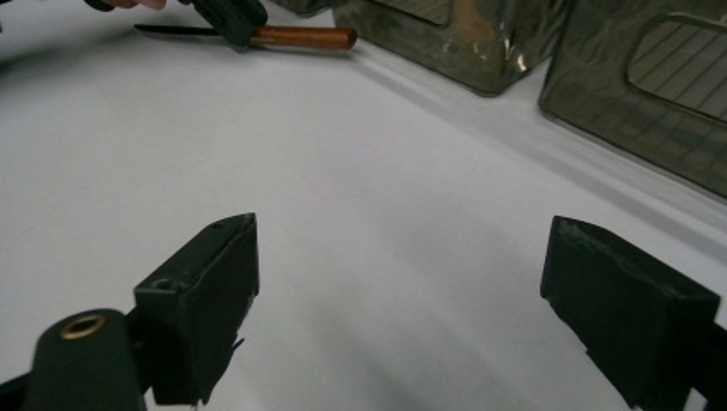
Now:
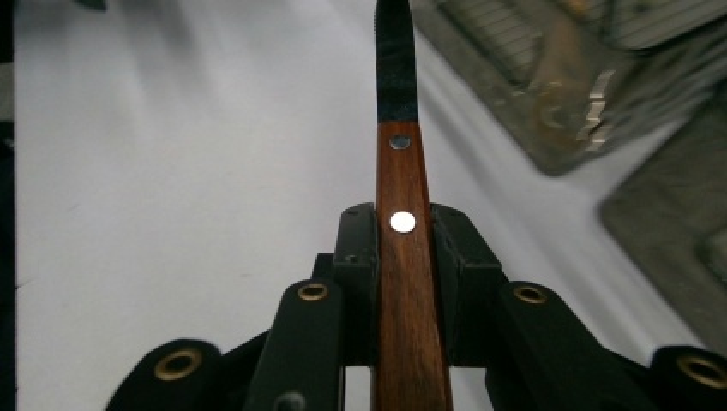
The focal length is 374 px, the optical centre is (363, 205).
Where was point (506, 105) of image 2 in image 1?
[439, 50]
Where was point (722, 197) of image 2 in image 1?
[624, 25]
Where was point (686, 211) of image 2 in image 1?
[604, 55]
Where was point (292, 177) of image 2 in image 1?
[264, 150]
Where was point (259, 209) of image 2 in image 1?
[239, 181]
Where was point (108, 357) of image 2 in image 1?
hidden
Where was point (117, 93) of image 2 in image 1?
[62, 130]
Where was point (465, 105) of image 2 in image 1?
[404, 69]
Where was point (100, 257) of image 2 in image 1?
[68, 265]
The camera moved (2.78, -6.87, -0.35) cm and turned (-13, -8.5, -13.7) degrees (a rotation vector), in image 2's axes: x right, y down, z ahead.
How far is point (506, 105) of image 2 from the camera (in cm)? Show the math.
In image 1: (439, 50)
Lens distortion: small
Without the rotation = (439, 50) rotated by (13, 8.5, 13.7) degrees = (567, -38)
Disparity in y = -38 - 105 = -143 px
Pixels from centre = -38 - 205 = -243 px
Depth = (focal length × move down - pixels from centre × move ahead) / disparity = (374 × (-6.87) - (-243) × (-0.35)) / (-143) = (-2569.38 - 85.05) / (-143) = -2654.43 / (-143) = 18.6 cm
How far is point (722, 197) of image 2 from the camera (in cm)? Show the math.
In image 1: (624, 25)
Lens distortion: small
Without the rotation = (624, 25) rotated by (13, 8.5, 13.7) degrees = (826, -32)
Disparity in y = -32 - 197 = -229 px
Pixels from centre = -32 - 205 = -237 px
Depth = (focal length × move down - pixels from centre × move ahead) / disparity = (374 × (-6.87) - (-237) × (-0.35)) / (-229) = (-2569.38 - 82.95) / (-229) = -2652.33 / (-229) = 11.6 cm
